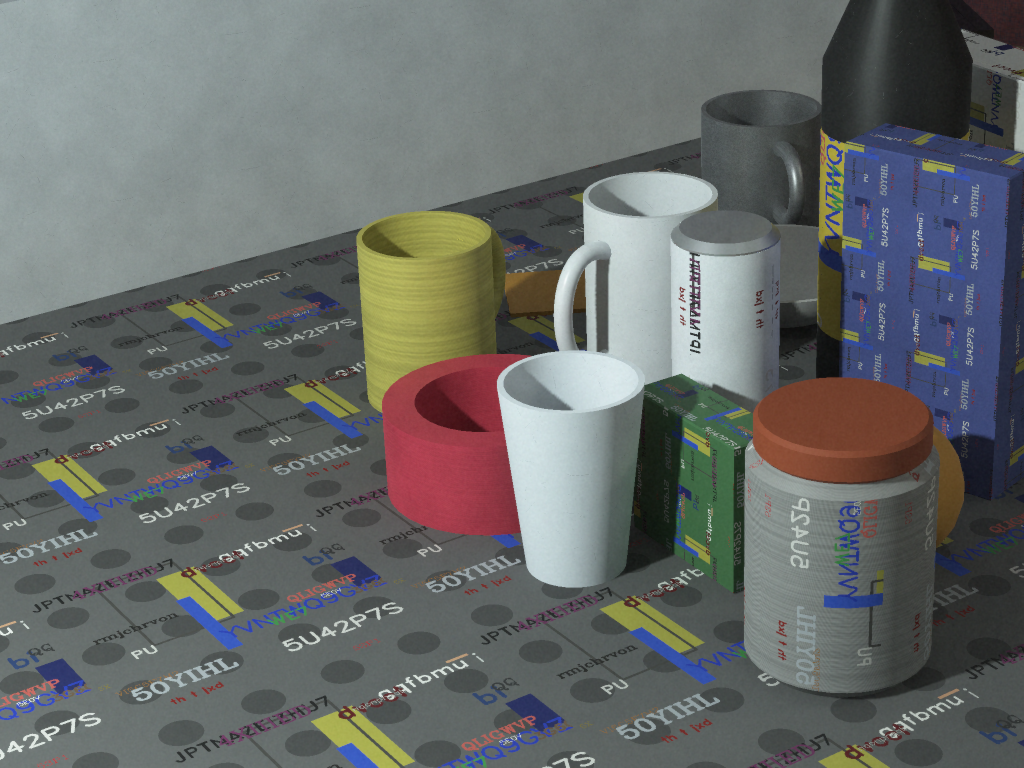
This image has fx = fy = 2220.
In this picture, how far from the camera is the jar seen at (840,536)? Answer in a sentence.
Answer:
It's about 902mm away.
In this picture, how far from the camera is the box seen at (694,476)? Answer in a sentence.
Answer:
It's about 1024mm away.
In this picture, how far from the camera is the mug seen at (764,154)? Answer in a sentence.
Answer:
It's about 1393mm away.
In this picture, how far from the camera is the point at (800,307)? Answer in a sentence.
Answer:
It's about 1255mm away.
